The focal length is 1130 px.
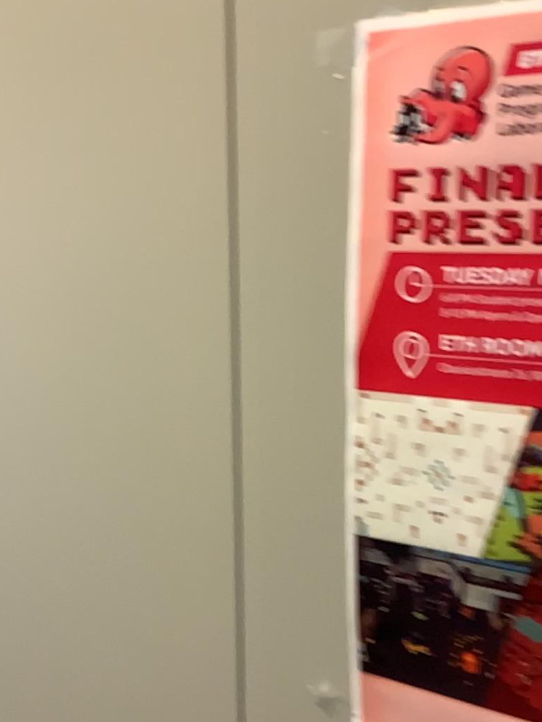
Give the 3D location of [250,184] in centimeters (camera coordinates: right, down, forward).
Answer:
(-1, -10, 66)

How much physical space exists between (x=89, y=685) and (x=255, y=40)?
456 millimetres

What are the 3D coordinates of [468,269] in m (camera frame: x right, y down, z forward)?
(0.10, -0.05, 0.58)

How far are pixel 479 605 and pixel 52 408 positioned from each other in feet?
1.10

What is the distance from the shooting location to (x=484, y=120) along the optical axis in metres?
0.57

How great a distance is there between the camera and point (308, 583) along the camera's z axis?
67cm

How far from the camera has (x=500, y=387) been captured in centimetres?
57

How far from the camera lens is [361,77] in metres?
0.61

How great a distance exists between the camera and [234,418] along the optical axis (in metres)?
0.69

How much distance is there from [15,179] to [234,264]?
0.64 feet

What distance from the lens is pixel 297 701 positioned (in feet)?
2.26

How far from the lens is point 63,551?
80 cm

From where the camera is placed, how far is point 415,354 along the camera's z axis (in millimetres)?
600

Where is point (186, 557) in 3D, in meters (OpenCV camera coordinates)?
(-0.05, 0.13, 0.73)

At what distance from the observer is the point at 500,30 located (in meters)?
0.56
